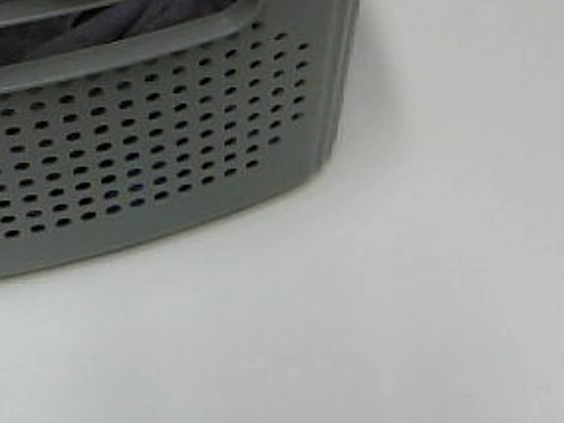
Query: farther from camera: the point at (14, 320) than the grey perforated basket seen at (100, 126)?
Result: yes
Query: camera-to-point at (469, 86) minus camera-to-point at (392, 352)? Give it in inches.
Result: around 3.6 inches
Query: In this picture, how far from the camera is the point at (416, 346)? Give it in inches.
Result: around 16.0 inches
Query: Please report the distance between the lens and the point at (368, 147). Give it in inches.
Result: around 18.5 inches
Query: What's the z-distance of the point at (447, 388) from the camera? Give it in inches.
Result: around 15.6 inches
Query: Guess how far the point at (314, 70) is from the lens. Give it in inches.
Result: around 15.0 inches
